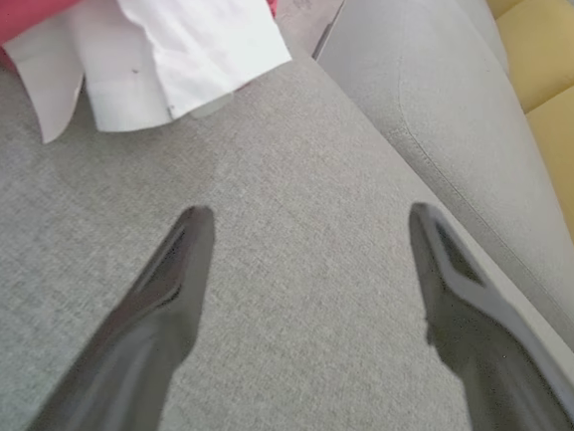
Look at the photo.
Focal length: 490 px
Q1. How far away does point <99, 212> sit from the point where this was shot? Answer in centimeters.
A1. ~17.0 centimeters

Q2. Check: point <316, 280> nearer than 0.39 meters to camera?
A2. yes

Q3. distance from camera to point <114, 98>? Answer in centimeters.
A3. ~16.3 centimeters

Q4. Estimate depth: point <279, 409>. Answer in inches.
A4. ~7.3 inches

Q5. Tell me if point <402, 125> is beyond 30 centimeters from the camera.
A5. yes

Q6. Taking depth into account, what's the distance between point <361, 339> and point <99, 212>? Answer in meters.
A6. ~0.133 meters

